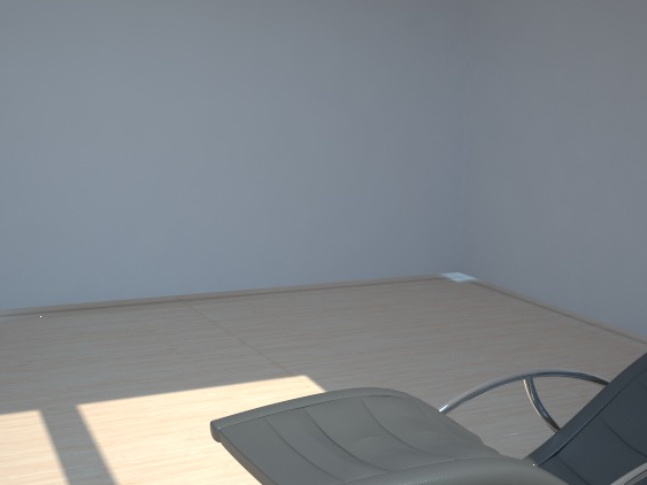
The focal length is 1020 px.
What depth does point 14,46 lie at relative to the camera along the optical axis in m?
6.43

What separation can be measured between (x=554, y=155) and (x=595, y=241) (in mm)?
720

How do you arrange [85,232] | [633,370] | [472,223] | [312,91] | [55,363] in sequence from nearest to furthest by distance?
[633,370]
[55,363]
[85,232]
[312,91]
[472,223]

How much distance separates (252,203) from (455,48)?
6.58ft

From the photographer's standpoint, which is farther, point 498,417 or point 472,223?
point 472,223

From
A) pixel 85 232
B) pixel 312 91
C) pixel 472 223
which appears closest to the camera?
pixel 85 232

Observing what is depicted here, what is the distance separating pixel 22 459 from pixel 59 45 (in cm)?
311

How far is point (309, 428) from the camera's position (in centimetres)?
275

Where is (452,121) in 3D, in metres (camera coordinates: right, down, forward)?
(1.00, -0.94, 7.90)

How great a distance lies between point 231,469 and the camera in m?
4.21

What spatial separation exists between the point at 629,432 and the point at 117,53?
4.53 m

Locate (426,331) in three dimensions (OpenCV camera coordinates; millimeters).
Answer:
(661, 569, 6464)

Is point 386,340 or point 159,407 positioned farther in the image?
point 386,340

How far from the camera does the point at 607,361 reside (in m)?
5.87

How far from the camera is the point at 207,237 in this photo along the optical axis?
23.5 feet

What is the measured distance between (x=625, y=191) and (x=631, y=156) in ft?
0.73

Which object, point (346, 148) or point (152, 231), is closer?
point (152, 231)

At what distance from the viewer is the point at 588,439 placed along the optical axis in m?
3.31

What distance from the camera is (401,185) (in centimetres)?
780

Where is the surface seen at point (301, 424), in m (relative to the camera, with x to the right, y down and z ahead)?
(-0.06, 0.49, 2.76)

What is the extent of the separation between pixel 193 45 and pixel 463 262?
8.96 ft

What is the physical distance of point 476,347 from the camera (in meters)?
6.11

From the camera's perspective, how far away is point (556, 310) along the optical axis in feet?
23.2
